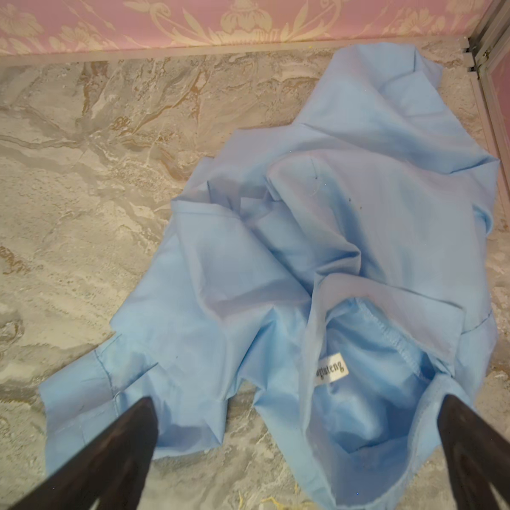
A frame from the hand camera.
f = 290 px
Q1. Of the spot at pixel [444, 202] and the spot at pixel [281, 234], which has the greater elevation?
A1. It's the spot at pixel [444, 202].

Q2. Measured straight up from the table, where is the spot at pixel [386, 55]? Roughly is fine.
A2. It's 3 centimetres up.

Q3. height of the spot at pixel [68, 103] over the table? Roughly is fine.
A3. Its height is 0 centimetres.

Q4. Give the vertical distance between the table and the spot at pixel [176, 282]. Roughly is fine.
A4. Its height is 5 centimetres.

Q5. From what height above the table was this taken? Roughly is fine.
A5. It's 29 centimetres up.

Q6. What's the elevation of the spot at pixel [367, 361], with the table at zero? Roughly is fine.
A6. It's 4 centimetres up.

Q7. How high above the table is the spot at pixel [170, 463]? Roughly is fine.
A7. It's 0 centimetres up.

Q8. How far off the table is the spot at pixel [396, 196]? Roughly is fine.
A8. It's 9 centimetres up.

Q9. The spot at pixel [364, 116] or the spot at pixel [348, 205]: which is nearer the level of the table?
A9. It's the spot at pixel [364, 116].

